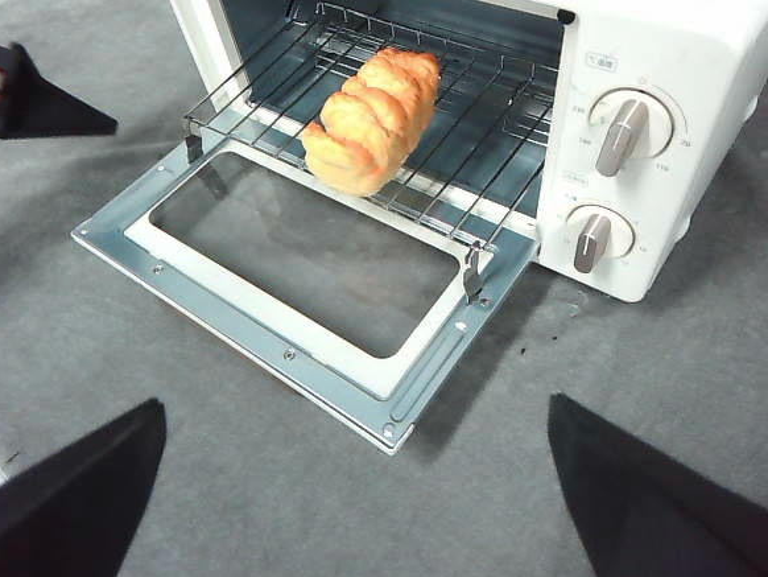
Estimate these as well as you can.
Input: For this frame, decide whether the end effector is aligned with the rack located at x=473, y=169 to within 0.036 metres.
Output: nope
Input: For this frame, decide whether the end effector is aligned with the bread to within 0.01 metres.
Output: nope
Input: Along the line the hand is pointing, how far ahead of the fingertips does the rack lie?
Output: about 0.333 metres
Input: up or down in the cam view to aim at the oven
Output: up
Input: Is the oven left or right of the gripper, and by how much?
Output: right 0.108 metres
